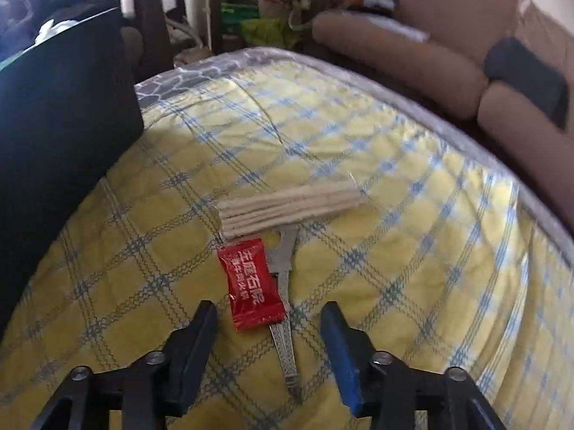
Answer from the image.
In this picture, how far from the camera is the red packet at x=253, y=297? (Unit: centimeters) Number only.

13

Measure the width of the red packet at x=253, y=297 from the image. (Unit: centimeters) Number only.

2

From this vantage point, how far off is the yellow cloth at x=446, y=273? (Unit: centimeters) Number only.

14

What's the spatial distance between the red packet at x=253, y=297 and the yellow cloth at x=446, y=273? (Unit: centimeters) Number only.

12

